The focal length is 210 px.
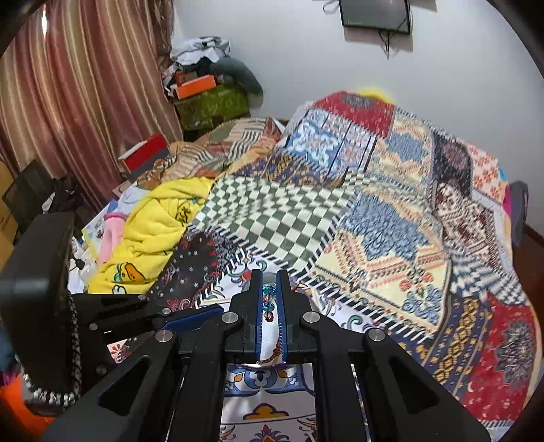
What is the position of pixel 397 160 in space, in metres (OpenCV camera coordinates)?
(0.332, -0.161, 0.435)

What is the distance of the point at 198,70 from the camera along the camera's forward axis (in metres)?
1.12

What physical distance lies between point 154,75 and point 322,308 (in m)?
1.91

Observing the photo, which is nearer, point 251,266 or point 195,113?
point 251,266

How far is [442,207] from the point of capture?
1.150ft

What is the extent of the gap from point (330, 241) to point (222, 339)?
0.20 m

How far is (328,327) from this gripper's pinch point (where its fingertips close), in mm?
62

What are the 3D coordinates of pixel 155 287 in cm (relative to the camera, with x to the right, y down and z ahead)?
(-19.9, 11.3, 33.4)

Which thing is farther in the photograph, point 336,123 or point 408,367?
point 336,123

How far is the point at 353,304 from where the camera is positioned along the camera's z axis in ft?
0.66

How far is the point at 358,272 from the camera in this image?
0.698 ft

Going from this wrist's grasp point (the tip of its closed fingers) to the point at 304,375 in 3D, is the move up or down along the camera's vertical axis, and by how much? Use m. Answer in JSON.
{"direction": "down", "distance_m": 0.112}

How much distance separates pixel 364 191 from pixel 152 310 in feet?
1.03

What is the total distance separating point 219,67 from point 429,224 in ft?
4.98

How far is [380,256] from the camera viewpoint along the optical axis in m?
0.21

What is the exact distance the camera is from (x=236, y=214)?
31.8cm

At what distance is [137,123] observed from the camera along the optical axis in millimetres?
1333

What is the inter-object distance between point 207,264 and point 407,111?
2.347ft

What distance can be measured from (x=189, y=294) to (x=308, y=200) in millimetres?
207

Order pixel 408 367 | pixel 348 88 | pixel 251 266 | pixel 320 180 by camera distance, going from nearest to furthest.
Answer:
pixel 408 367 < pixel 251 266 < pixel 320 180 < pixel 348 88

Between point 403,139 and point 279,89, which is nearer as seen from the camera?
point 403,139

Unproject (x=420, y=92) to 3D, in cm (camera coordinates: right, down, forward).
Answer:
(90.7, -77.4, 78.5)

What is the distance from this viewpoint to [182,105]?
1333 mm

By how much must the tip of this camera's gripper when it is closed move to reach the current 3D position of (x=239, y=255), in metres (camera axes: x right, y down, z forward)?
(-0.035, 0.004, 0.139)

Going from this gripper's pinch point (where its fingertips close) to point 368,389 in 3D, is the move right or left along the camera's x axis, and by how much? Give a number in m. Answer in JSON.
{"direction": "right", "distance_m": 0.034}

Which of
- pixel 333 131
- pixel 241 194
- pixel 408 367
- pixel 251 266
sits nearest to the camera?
pixel 408 367

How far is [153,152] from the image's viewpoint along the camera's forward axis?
3.285ft
